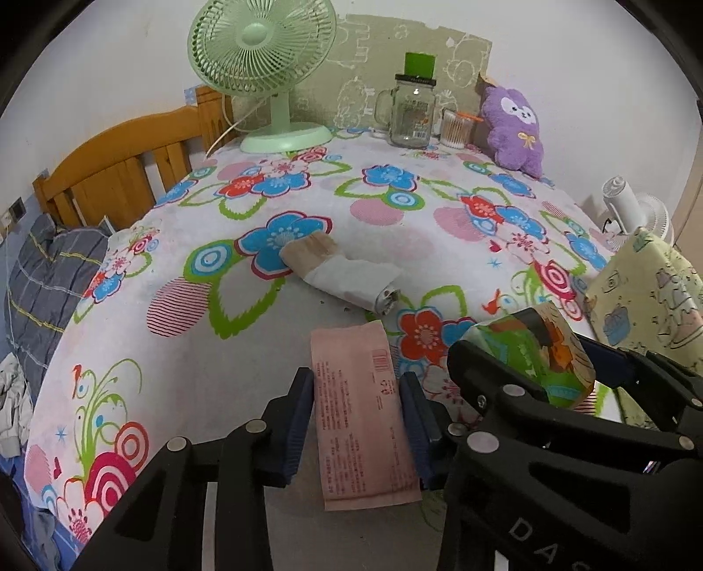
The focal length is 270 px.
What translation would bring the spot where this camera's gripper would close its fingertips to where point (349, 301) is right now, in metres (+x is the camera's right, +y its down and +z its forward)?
(-0.003, -0.038, 0.037)

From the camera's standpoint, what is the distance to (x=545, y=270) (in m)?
0.217

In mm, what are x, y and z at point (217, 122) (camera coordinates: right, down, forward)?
(-298, -401, 429)

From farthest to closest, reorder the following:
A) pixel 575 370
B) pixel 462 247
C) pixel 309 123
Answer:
pixel 309 123
pixel 462 247
pixel 575 370

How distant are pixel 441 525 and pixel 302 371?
0.332 feet

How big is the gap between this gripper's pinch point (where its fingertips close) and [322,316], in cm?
5.3

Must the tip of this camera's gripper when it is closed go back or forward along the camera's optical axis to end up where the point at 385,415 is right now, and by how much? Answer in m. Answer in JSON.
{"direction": "back", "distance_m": 0.023}

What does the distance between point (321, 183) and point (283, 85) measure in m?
0.191

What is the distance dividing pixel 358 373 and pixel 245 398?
0.065m

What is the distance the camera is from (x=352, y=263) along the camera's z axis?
17.8 centimetres

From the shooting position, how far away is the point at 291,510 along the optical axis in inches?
3.83

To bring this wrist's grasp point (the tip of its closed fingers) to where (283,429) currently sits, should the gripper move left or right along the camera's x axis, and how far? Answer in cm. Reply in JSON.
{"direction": "left", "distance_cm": 2.2}

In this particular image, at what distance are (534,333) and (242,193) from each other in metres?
0.315

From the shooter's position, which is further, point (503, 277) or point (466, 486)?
point (503, 277)

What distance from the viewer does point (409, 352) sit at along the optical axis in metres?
0.157

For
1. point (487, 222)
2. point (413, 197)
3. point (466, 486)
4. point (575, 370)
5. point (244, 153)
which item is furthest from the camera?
point (244, 153)

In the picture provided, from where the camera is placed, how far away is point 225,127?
450mm

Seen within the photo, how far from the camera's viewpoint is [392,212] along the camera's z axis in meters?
0.257

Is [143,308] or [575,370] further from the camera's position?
[143,308]

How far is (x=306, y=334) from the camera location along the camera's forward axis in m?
0.162

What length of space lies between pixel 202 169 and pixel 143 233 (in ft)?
0.599

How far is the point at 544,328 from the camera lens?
0.109 metres

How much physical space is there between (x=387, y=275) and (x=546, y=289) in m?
0.156

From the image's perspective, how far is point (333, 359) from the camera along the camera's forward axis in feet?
0.416

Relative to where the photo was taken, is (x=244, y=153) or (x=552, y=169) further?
(x=552, y=169)

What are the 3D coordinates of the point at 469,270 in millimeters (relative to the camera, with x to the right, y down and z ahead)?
(93, -30, 206)

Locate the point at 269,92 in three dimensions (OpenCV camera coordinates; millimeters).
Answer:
(-127, -321, 295)
